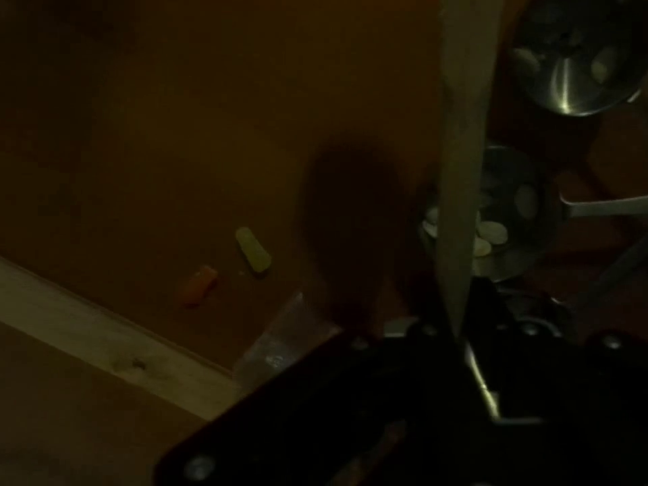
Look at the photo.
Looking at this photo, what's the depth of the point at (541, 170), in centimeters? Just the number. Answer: 24.6
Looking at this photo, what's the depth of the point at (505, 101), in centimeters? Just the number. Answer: 24.6
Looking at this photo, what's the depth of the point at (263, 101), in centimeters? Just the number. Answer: 26.4
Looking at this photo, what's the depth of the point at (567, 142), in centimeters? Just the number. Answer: 24.8
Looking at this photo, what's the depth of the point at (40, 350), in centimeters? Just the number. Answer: 28.3
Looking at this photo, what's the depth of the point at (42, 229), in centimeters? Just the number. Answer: 31.1
